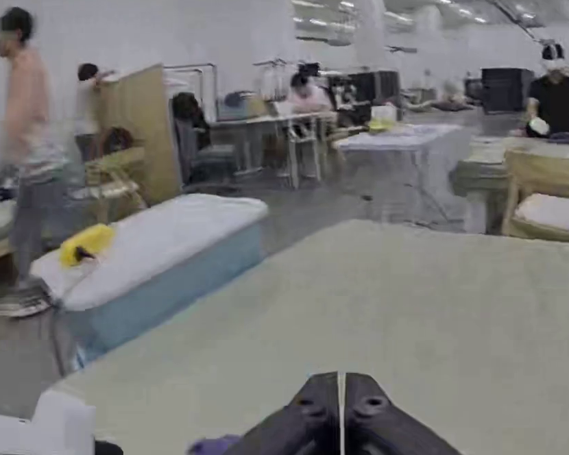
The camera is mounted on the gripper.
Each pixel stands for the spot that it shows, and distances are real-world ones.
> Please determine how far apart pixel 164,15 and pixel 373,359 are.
About 5.65 m.
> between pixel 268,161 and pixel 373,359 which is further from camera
Pixel 268,161.
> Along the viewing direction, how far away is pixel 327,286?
About 0.94 m.
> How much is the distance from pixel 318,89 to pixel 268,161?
About 1.35 m.
